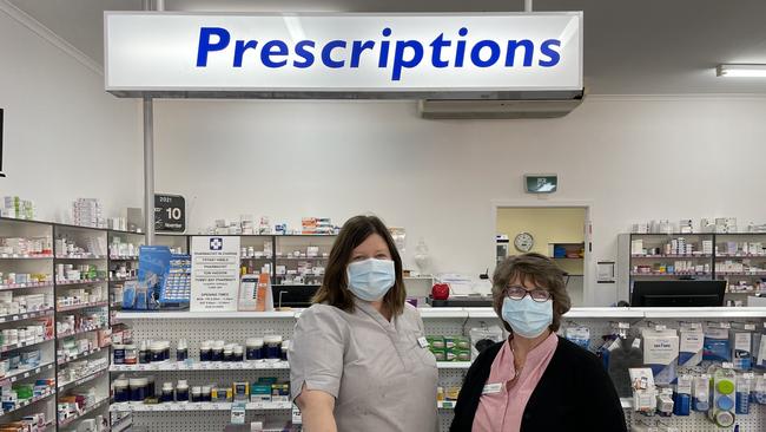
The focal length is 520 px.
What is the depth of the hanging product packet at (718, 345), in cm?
293.2
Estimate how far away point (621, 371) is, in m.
2.82
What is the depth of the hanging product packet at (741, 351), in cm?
292.6
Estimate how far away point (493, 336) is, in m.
3.00
